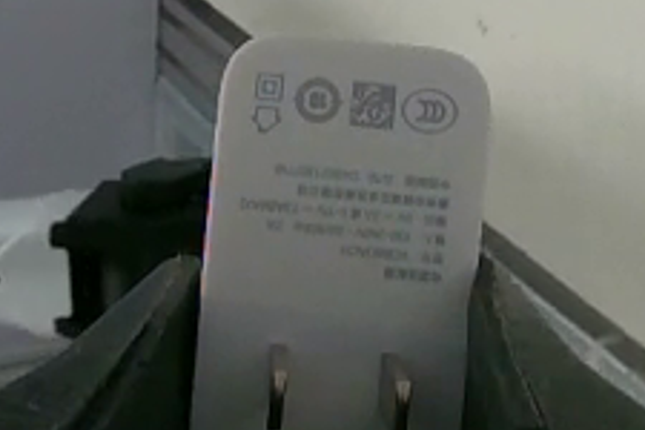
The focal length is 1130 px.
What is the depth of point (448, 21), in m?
0.516
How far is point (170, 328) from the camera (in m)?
0.119
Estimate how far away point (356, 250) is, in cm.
13.0
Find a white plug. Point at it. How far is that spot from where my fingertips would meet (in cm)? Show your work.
Where the fingertips would meet: at (332, 280), depth: about 14.9 cm
White plug: at (354, 144), depth: about 13.0 cm
Ahead = object depth - fingertip depth = 13.0 - 14.9 = -1.9 cm
Right of the fingertips: about 0.3 cm
Down from the fingertips: about -1.8 cm
Total distance = sqrt(ahead^2 + right^2 + down^2) = sqrt((-1.9)^2 + 0.3^2 + (-1.8)^2) = 2.6 cm
